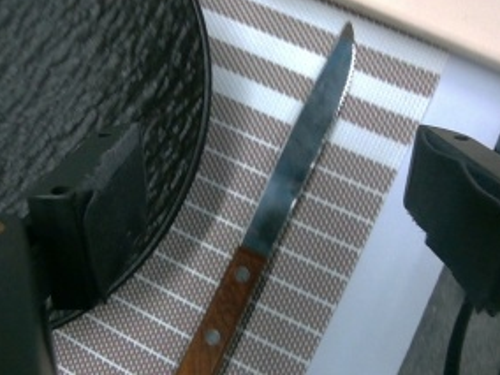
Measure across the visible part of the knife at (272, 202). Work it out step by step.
Actual size ≈ 1.4 cm
Edges: (261, 197), (291, 212)
Size in pixels = √((291 − 261)² + (212 − 197)²) = 34 px
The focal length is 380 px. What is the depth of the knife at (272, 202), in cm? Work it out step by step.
Distance from the camera = focal length × actual size / size in pixels = 380 × 1.4 / 34 = 15.6 cm
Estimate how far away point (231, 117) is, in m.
0.172
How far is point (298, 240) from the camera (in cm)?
16.2
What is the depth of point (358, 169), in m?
0.163
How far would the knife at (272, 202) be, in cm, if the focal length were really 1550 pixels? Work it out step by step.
Distance from the camera = focal length × actual size / size in pixels = 1550 × 1.4 / 34 = 63.8 cm
